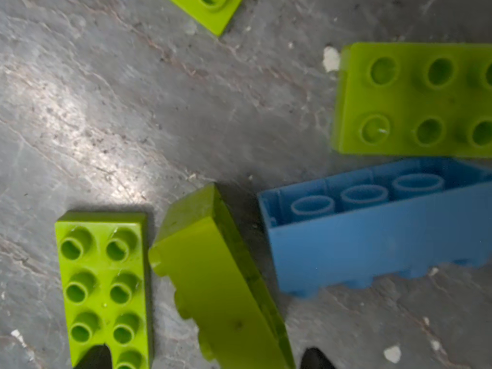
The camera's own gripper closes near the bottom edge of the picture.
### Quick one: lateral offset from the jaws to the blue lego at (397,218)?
5.2 cm right

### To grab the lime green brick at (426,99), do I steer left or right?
right

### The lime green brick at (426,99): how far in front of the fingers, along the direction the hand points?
3.4 cm

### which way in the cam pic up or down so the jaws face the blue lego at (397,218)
up

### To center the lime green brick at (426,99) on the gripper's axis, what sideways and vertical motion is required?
6.7 cm right, then 6.4 cm up

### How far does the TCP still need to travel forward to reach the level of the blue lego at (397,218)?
1.0 cm

